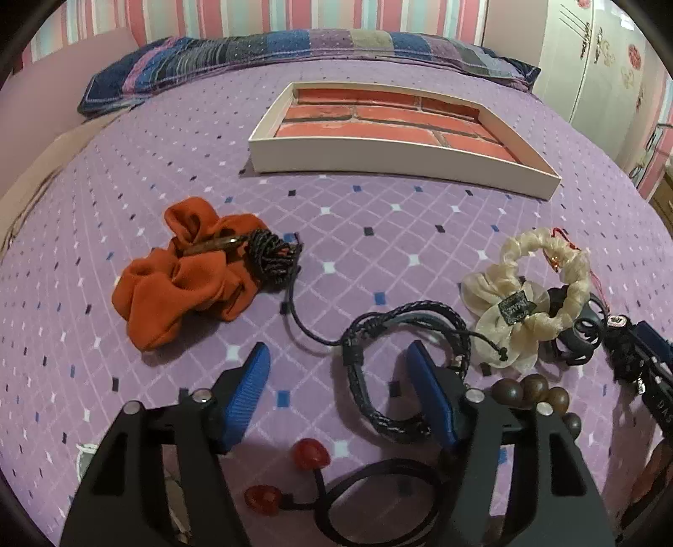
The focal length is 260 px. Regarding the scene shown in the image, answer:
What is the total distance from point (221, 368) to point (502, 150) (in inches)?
16.34

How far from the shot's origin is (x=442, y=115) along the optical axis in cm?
34.2

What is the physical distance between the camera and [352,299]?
0.470 feet

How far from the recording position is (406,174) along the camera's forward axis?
0.718 ft

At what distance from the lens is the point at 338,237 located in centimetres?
17.0

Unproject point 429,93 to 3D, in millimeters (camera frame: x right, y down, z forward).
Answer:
(155, -306, 335)

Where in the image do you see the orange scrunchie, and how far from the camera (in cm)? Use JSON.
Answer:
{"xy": [185, 277], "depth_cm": 10.4}

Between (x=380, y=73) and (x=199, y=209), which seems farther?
(x=380, y=73)

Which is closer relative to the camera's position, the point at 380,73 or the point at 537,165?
the point at 537,165

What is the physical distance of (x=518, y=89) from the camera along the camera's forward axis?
790 mm

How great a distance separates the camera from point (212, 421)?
0.061m

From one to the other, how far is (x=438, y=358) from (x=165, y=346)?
0.149 metres

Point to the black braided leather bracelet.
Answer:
(404, 362)

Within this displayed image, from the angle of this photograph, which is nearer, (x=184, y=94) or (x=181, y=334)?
(x=181, y=334)

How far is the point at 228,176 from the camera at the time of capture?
221 mm

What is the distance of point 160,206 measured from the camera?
7.68 inches

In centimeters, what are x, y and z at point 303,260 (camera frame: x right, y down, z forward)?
(-2.0, -0.9, 15.8)

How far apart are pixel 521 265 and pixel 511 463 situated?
0.137 metres

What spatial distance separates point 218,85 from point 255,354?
2.597 ft

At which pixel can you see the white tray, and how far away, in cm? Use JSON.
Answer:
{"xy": [396, 161], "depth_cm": 20.8}
